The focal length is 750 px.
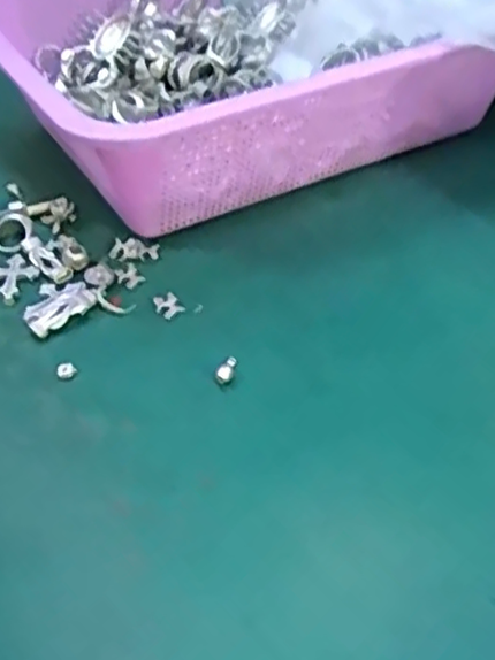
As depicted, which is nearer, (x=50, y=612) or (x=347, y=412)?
(x=50, y=612)

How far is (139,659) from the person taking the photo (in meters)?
0.245

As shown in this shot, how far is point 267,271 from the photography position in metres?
0.392

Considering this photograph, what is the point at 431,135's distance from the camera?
1.545 feet

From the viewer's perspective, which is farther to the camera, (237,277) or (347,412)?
(237,277)

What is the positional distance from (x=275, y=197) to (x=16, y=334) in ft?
0.543

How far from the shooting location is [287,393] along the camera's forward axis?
327 mm

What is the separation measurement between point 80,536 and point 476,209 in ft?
0.939

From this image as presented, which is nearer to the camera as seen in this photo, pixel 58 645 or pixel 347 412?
pixel 58 645

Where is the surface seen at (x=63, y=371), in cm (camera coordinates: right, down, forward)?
(-8.2, 1.9, 33.3)

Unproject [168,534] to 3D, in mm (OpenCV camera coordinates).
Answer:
(-30, 77, 281)

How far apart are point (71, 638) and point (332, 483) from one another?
11.2 centimetres

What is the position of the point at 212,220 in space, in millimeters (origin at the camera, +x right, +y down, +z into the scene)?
(-19, -60, 417)

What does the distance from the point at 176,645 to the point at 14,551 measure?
0.071 meters

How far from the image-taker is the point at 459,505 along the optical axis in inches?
11.19

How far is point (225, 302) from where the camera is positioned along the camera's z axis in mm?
369

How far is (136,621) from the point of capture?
25.5cm

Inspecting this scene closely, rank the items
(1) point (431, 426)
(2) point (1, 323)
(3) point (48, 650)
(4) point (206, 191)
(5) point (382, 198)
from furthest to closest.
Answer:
(5) point (382, 198) > (4) point (206, 191) > (2) point (1, 323) > (1) point (431, 426) > (3) point (48, 650)

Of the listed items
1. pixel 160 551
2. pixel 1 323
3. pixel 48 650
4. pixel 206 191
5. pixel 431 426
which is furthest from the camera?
pixel 206 191

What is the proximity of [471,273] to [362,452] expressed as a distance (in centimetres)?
13.9

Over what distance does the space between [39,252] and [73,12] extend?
0.191 meters

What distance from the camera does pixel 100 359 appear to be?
34.2cm

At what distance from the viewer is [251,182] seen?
1.338ft
